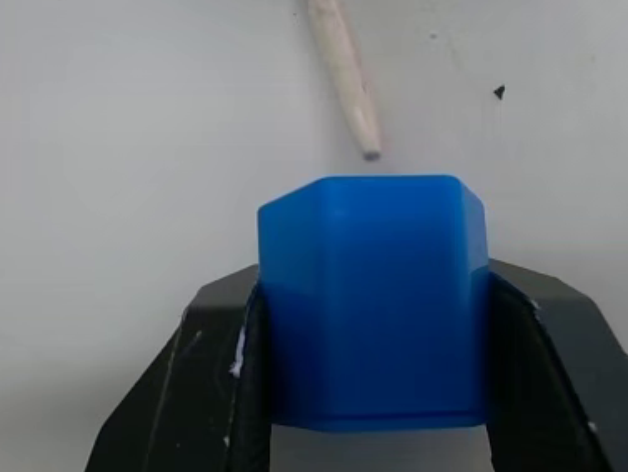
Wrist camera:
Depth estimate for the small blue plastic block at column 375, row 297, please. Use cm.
Its depth is about 7.7 centimetres.

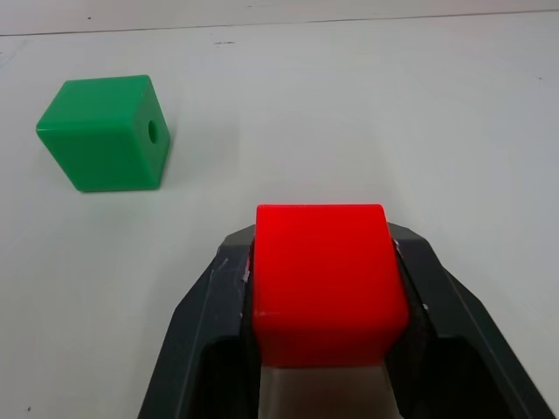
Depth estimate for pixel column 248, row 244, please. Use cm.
Its depth is about 7.3 centimetres.

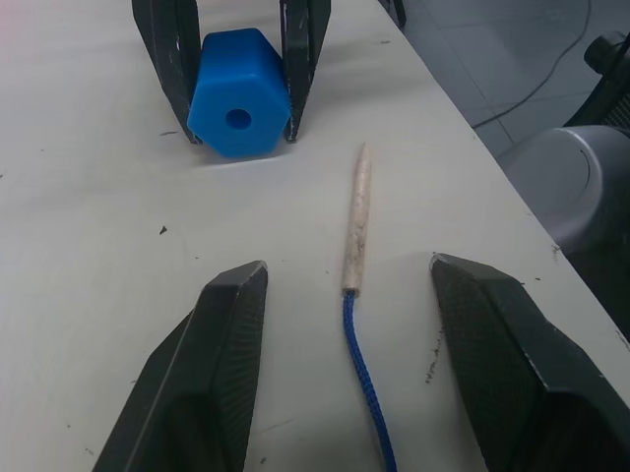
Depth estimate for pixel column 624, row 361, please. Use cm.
Its depth is about 8.8 centimetres.

